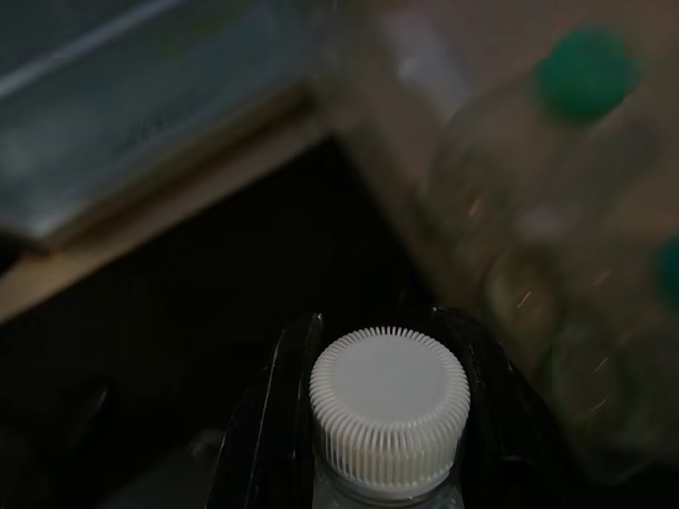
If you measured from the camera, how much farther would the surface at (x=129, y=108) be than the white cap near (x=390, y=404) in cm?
48.8 cm
